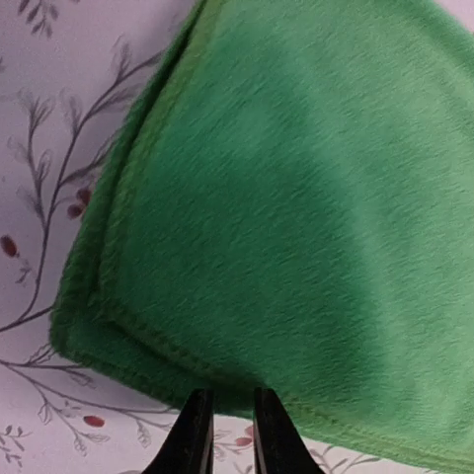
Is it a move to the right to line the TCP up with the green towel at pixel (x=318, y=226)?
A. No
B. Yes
B
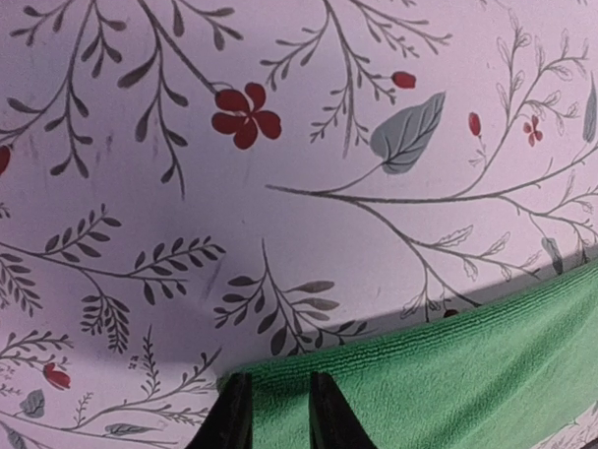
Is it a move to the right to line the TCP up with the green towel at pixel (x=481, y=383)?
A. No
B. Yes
B
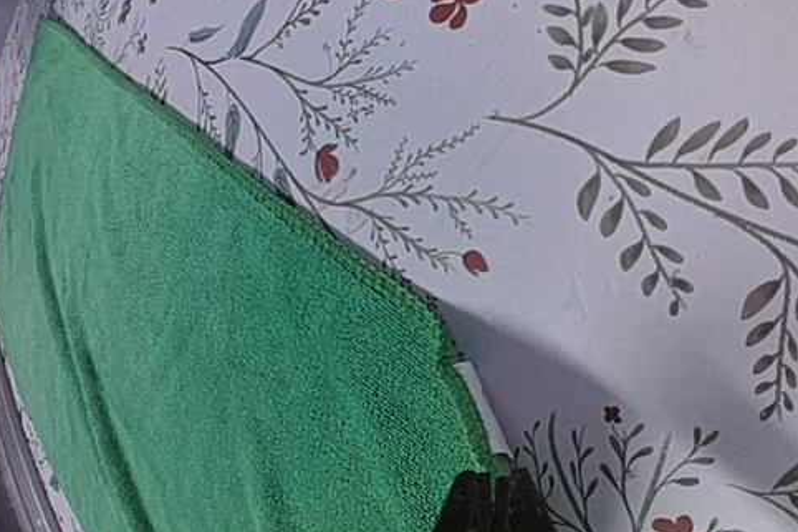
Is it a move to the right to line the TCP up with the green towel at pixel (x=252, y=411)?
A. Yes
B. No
B
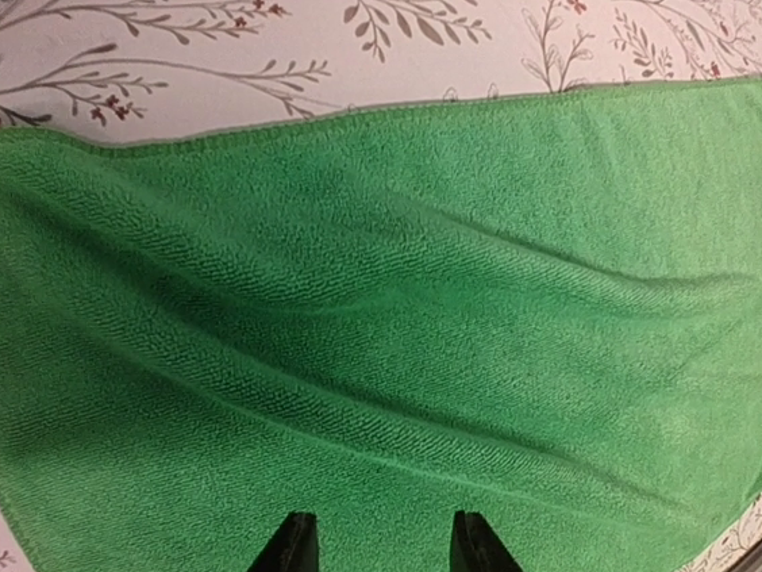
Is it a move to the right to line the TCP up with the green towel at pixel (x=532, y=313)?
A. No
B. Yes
B
